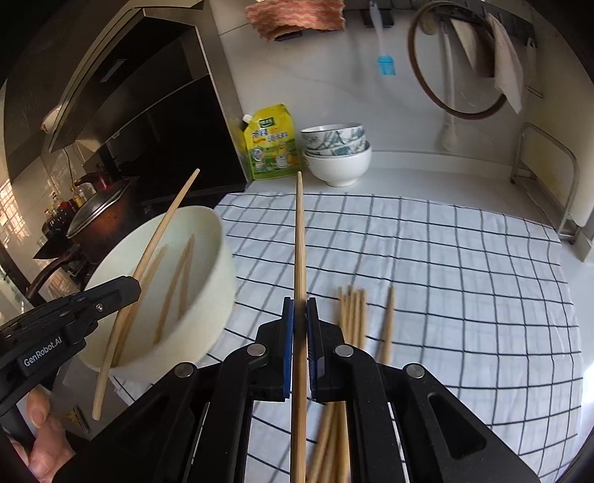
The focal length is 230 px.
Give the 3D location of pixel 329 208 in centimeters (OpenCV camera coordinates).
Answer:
(5.3, -7.6, 37.8)

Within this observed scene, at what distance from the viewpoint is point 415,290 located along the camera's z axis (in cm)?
24.1

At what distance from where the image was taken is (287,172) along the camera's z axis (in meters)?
0.52

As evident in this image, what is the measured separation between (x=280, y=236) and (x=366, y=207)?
0.487 ft

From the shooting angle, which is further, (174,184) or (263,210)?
(174,184)

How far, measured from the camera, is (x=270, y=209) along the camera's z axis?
42.1 centimetres

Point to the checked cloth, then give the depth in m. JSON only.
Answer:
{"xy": [446, 282], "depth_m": 0.236}

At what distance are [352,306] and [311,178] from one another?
1.105ft

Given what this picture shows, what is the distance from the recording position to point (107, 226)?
314mm

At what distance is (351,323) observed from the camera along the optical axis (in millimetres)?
227

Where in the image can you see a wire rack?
(546, 178)

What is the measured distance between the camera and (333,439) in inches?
5.75

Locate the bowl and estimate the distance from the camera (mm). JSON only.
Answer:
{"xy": [219, 253], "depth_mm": 232}

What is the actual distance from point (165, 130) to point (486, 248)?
73.3cm

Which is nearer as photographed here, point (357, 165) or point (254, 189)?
point (357, 165)

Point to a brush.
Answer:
(386, 63)

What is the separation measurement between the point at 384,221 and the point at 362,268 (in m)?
0.10

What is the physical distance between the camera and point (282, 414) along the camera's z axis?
0.17m

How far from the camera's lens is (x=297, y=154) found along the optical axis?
0.50 meters

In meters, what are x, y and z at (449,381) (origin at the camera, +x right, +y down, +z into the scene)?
(0.144, 0.122, 0.157)

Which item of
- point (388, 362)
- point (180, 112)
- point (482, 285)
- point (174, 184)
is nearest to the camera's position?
point (388, 362)
